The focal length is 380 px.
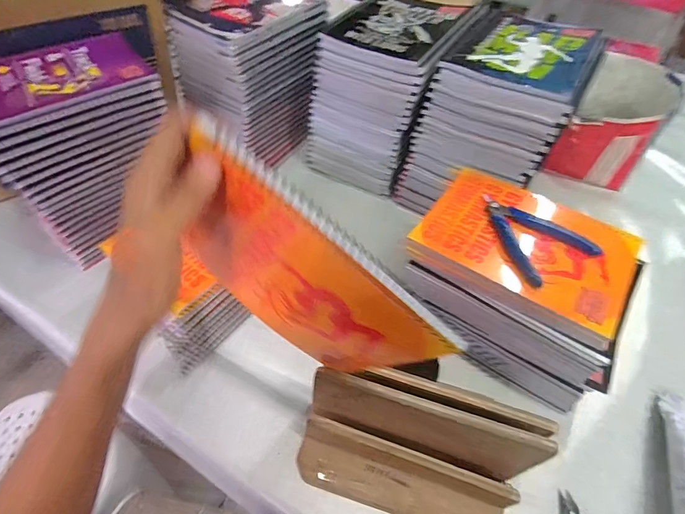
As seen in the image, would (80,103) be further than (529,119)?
No

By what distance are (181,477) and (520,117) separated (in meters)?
1.11

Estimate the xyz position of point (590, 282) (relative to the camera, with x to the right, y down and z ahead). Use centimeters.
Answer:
(23.7, 2.4, 40.5)

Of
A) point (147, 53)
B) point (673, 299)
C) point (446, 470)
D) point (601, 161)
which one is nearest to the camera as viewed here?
point (446, 470)

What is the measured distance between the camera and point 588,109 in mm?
742

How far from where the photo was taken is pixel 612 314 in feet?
1.26

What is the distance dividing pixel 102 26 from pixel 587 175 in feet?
2.52

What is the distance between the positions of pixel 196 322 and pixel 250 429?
0.13 metres

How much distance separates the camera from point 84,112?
395 millimetres

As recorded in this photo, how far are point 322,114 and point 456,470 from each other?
0.49 metres

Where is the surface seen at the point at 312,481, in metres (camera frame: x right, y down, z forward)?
(-0.032, 0.225, 0.385)

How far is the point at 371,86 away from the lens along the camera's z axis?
0.53 metres

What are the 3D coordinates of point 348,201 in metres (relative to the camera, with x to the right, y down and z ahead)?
(0.005, -0.096, 0.671)

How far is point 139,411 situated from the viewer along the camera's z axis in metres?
0.42

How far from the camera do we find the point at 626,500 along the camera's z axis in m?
0.41

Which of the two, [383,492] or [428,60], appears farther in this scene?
[428,60]

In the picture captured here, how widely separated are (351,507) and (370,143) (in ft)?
1.53

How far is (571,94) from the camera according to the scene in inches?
17.50

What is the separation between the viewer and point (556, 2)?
1.09 meters

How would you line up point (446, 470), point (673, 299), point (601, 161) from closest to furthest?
point (446, 470)
point (673, 299)
point (601, 161)

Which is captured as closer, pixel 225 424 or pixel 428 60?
pixel 225 424

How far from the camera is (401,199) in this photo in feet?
2.08

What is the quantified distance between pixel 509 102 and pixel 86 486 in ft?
1.80
